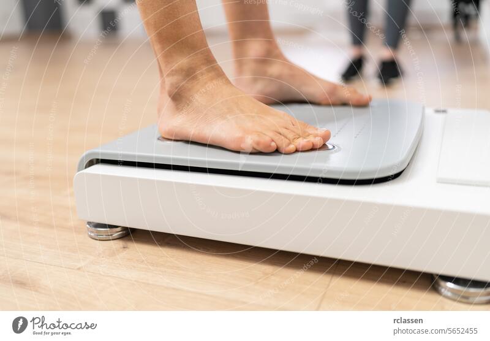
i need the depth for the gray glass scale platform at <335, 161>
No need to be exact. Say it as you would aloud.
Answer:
nine hundred sixteen millimetres
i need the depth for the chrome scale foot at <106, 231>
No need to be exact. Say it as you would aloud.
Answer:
one thousand millimetres
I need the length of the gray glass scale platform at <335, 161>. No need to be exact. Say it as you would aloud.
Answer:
four hundred thirty-six millimetres
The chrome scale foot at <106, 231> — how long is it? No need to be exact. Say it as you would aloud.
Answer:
fifty-six millimetres
